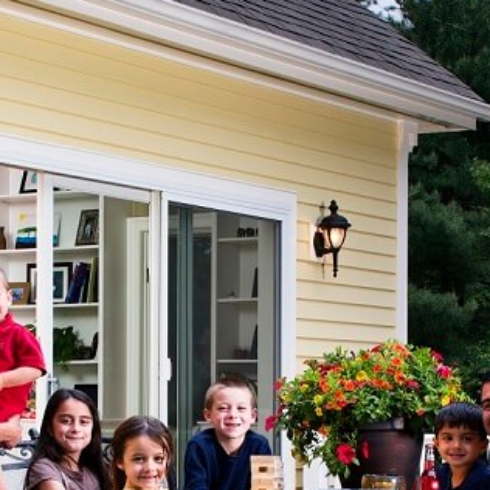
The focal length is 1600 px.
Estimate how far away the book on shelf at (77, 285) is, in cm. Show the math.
Edge pixels: (82, 262), (76, 303)
Real span ~ 23.2 cm
Span in pixels = sqrt((82 - 76)**2 + (303 - 262)**2) = 41 px
Distance = focal length * real span / span in pixels = 1600 * 23.2 / 41 = 905.4 cm
